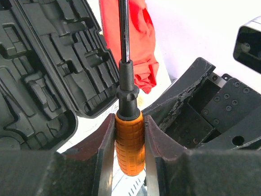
* **depth of the screwdriver located at column 129, row 142 (centimeters):** 13.2
* **range to the open black case located at column 43, row 67 (centimeters):** 27.1
* **point-to-point distance the red cloth located at column 133, row 31–the open black case located at column 43, row 67 (centimeters):** 31.5
* **Euclidean the spot at pixel column 4, row 66–the screwdriver located at column 129, row 142 (centimeters):** 23.0
* **distance from camera to the red cloth located at column 133, row 31 (centimeters):** 51.0
* **the spot at pixel column 192, row 28 depth value (centimeters):** 61.2
* **depth to the spot at pixel column 139, row 169 (centimeters):** 14.9
* **the spot at pixel column 4, row 66 camera depth (centimeters):** 25.1
